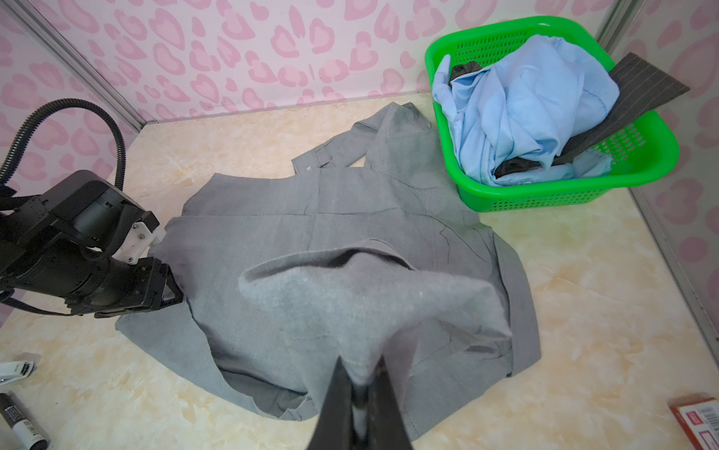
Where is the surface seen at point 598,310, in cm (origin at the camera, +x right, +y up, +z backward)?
(30.5, -9.9, -31.7)

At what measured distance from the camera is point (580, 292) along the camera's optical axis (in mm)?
330

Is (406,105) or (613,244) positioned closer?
(613,244)

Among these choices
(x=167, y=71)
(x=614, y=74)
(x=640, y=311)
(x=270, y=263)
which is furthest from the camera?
(x=167, y=71)

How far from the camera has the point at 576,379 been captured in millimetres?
289

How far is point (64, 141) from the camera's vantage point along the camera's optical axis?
2.088ft

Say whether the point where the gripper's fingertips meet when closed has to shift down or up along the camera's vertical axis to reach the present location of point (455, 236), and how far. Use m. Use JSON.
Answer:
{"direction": "up", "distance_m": 0.036}

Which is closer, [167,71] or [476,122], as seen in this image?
[476,122]

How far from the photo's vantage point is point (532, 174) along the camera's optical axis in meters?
0.34

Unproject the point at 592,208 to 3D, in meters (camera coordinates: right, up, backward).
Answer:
(0.356, 0.026, -0.380)

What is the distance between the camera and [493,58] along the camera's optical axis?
1.703 feet

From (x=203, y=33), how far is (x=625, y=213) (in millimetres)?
859

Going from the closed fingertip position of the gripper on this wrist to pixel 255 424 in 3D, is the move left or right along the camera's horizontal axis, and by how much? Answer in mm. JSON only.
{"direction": "left", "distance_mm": 131}

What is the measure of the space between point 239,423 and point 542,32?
30.88 inches

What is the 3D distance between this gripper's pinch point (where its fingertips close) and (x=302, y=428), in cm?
29.7

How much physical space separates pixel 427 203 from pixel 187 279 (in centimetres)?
42.8

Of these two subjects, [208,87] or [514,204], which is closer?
[514,204]

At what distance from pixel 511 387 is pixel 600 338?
0.12 meters

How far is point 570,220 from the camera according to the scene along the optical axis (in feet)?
1.24

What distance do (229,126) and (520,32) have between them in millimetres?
684

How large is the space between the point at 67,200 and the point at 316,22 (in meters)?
0.51

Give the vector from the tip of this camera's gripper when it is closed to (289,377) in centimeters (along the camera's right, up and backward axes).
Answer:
(-9.1, -13.9, -24.4)

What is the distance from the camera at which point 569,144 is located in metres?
0.36

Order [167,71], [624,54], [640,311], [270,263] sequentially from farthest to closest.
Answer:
[167,71] > [624,54] > [640,311] > [270,263]

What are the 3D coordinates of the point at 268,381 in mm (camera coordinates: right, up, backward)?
(-122, -199, -347)

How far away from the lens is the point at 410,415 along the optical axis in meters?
0.29

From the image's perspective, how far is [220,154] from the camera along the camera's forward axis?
613 millimetres
